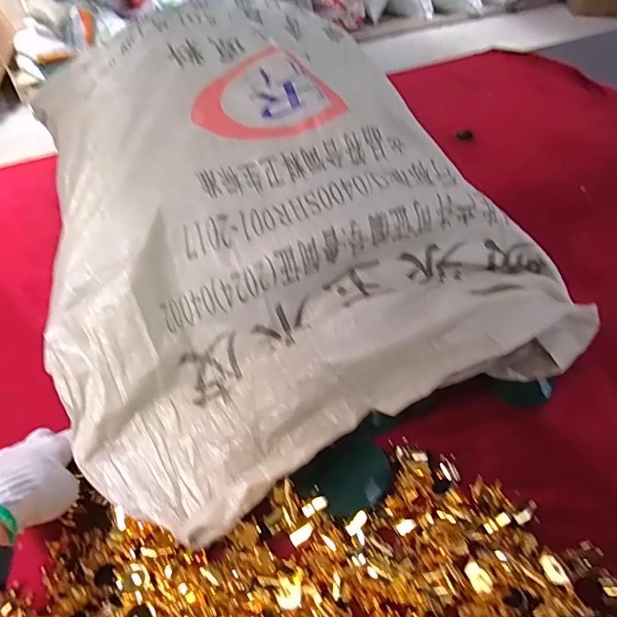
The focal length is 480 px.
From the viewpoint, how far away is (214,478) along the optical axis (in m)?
0.421

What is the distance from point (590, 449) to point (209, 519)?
405 mm

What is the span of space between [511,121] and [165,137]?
2.659 ft

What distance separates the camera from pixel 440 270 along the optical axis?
0.535 metres

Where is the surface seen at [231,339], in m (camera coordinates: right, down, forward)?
(-0.079, 0.032, 0.487)

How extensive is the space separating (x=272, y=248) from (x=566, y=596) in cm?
39.3

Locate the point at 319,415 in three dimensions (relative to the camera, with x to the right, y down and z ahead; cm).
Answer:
(1.0, 10.6, 46.8)

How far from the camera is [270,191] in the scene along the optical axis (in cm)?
50.7

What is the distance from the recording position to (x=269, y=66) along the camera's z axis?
570mm

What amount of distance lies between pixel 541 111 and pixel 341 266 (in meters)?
0.777

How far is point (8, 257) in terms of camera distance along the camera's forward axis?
31.58 inches

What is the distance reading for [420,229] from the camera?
0.498 metres

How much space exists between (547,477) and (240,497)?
348 millimetres

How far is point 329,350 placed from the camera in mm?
446

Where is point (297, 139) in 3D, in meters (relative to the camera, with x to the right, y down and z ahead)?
(-0.012, -0.182, 0.534)

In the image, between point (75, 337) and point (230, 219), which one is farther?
point (230, 219)

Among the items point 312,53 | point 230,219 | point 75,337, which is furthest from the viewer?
point 312,53

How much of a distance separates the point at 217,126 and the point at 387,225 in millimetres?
219

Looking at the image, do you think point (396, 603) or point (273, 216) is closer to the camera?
point (396, 603)

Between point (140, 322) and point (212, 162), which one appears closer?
point (140, 322)

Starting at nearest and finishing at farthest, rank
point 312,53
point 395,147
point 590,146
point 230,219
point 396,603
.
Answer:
point 396,603, point 230,219, point 395,147, point 312,53, point 590,146

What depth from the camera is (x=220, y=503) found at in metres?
0.377

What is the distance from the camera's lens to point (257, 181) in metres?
0.510
